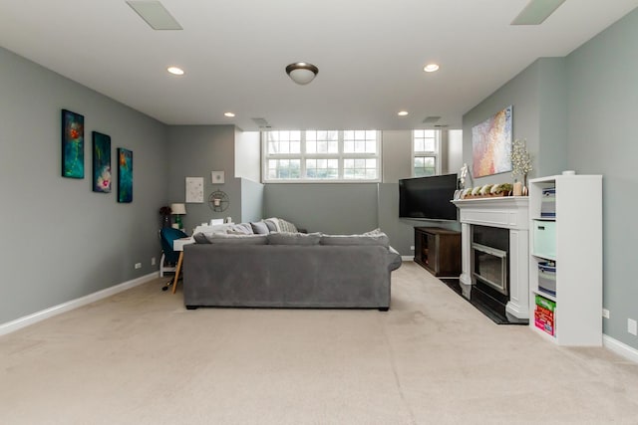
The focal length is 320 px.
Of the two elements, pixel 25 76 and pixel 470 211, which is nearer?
pixel 25 76

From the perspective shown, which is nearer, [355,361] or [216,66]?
[355,361]

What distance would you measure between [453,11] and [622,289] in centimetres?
255

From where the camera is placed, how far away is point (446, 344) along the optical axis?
105 inches

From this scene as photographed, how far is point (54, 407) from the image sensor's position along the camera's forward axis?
185cm

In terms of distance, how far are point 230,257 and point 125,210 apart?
2.17m

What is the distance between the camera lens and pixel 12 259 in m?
3.03

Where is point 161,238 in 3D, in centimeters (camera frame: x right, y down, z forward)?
(-226, 37, 458)

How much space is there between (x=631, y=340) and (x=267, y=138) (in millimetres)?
7231

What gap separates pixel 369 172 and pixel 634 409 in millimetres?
6549

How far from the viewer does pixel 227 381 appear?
211 centimetres

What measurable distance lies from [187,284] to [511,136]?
4103 mm

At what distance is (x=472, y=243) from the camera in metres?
4.64

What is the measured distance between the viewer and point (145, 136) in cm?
509

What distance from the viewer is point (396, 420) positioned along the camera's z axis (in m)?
1.73

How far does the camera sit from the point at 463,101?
4.41 m

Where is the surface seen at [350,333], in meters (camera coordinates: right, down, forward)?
(0.29, 1.12, 2.92)

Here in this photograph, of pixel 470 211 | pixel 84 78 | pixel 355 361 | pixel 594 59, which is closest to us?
pixel 355 361

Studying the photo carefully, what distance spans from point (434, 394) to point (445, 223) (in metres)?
5.06

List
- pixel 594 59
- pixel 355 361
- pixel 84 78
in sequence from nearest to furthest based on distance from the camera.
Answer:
pixel 355 361
pixel 594 59
pixel 84 78

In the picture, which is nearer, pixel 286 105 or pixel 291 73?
pixel 291 73

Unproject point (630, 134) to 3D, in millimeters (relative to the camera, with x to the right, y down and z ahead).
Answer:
(2403, -600, 2453)

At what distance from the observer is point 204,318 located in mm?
3318
